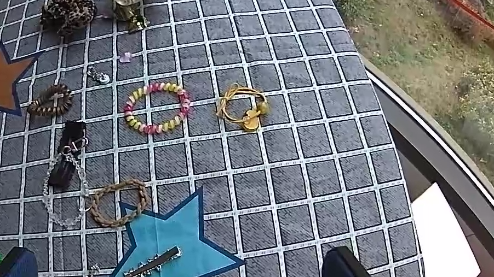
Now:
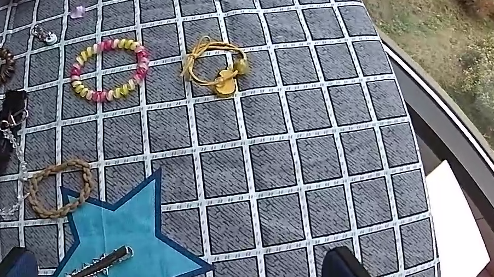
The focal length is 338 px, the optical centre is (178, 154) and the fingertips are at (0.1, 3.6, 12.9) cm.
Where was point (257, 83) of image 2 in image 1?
[275, 120]
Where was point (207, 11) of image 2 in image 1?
[234, 61]
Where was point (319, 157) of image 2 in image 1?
[323, 176]
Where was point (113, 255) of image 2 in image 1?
[165, 255]
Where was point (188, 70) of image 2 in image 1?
[222, 110]
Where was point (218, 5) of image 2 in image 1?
[243, 56]
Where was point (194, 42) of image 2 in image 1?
[225, 88]
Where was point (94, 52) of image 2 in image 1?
[144, 93]
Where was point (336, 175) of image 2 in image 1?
[336, 190]
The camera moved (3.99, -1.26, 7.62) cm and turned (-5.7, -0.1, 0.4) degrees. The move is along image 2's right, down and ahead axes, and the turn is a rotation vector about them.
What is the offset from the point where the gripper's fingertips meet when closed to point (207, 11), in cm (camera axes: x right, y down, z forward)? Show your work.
Same point in image 1: (234, 61)
Lens distortion: small
With the camera's turn undone = (234, 61) rotated by (5.7, 0.1, -0.4) degrees = (236, 23)
Disparity in x = 236 - 207 = 29 px
Pixels from centre = 236 - 178 = 58 px
Depth = (focal length × move right - pixels from centre × move ahead) / disparity = (338 × 3.99 - 58 × 7.62) / 29 = (1348.62 - 441.96) / 29 = 906.66 / 29 = 31.3 cm
Right of the camera ≈ 2.9 cm
Down from the camera ≈ -14.3 cm
Offset = (right, down, depth) - fingertips = (2.9, -14.3, 31.3) - (0.1, 3.6, 12.9) = (2.8, -17.9, 18.4) cm
Between the fingers? no
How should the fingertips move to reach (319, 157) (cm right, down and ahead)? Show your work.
Same point in image 1: (323, 176)
Lens distortion: too large to triangulate
Depth by eye ≈ 25.8 cm
Right of the camera ≈ 11.5 cm
Down from the camera ≈ 0.2 cm
Offset = (right, down, depth) - fingertips = (11.5, 0.2, 25.8) - (0.1, 3.6, 12.9) = (11.4, -3.4, 12.9) cm
Between the fingers? no
